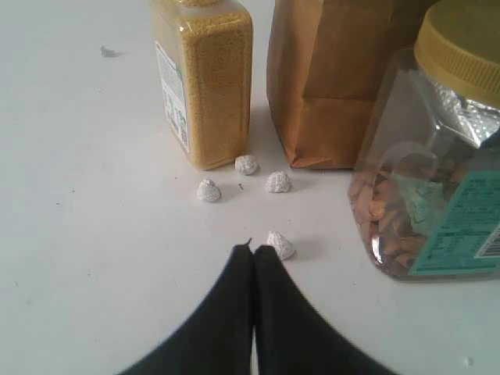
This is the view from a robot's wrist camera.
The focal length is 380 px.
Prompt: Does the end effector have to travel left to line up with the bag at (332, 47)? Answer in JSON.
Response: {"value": false}

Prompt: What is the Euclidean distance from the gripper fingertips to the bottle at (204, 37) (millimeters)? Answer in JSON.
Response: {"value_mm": 179}

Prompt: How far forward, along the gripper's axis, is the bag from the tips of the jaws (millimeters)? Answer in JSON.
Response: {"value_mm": 162}

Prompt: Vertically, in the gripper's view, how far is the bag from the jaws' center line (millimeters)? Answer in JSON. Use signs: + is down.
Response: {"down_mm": -58}

